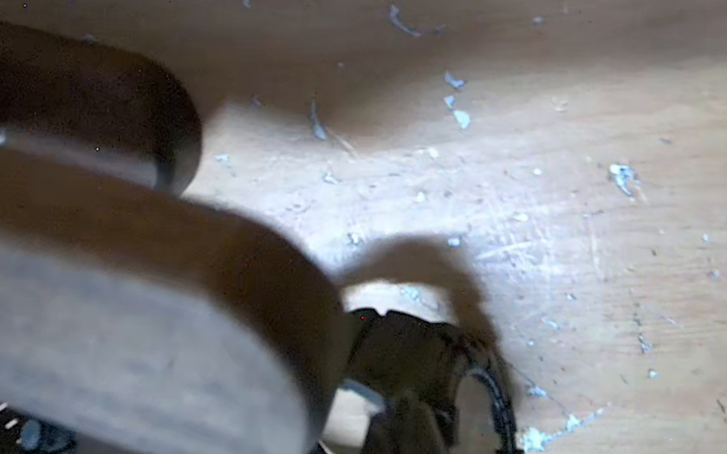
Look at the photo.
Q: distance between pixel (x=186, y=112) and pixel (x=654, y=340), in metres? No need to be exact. Best guess: 0.15 metres.
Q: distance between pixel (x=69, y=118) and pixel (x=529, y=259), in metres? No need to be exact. Best guess: 0.14 metres.
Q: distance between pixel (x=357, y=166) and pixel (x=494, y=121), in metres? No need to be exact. Best guess: 0.04 metres.
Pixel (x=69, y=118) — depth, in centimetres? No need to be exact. The camera is 17 centimetres from pixel (x=69, y=118).
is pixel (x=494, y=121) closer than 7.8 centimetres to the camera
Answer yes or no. no
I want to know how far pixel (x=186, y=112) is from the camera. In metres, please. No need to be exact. 0.18 metres from the camera.
